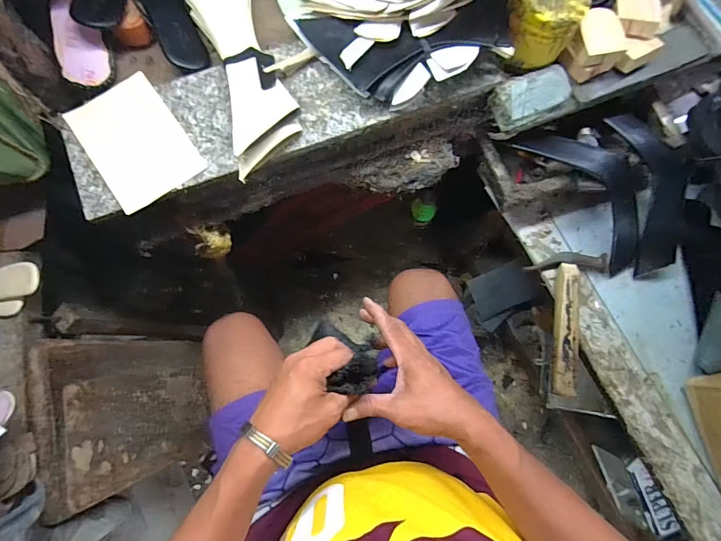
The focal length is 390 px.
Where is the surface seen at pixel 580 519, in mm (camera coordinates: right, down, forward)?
(197, 223, 350)

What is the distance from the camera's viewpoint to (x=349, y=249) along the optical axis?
113.7 cm

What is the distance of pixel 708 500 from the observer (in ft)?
1.911

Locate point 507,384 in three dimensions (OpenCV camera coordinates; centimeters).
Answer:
(40.7, 31.4, 107.8)

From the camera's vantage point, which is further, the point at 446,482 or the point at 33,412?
the point at 33,412

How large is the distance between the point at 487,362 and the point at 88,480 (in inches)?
36.00

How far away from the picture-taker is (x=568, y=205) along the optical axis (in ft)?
2.187

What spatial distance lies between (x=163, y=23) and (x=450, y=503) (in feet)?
2.235

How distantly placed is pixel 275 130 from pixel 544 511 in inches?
19.76

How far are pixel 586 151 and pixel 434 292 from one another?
1.054 feet

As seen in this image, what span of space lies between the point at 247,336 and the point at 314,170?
0.295 meters

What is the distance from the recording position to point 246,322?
0.675 metres

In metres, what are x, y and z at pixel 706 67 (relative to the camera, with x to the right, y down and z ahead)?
(0.641, -0.377, 0.724)

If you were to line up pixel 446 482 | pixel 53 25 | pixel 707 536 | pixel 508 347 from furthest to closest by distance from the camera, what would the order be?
pixel 508 347, pixel 707 536, pixel 53 25, pixel 446 482

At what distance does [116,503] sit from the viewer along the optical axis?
65.7cm

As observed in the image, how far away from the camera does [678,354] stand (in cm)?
61.8

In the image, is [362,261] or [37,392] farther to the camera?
[362,261]

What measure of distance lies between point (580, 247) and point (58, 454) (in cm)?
85.6

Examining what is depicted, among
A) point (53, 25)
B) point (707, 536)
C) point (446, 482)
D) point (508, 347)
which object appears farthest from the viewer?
point (508, 347)

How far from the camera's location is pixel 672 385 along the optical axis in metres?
0.612

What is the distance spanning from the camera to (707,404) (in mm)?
565

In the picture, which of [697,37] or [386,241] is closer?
[697,37]

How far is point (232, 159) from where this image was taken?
1.666 ft
